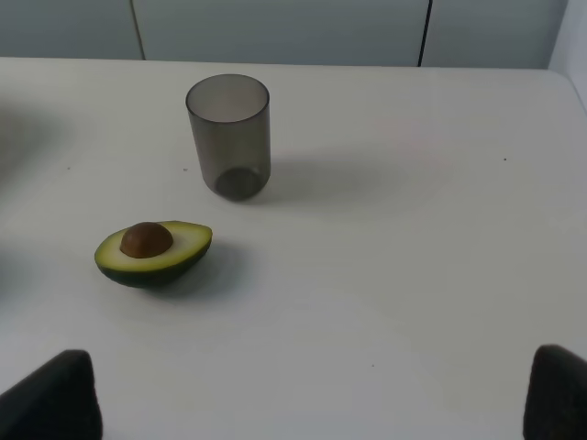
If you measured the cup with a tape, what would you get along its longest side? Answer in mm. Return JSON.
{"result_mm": 110}
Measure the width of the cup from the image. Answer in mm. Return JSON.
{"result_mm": 65}
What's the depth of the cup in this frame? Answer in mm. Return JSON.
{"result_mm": 443}
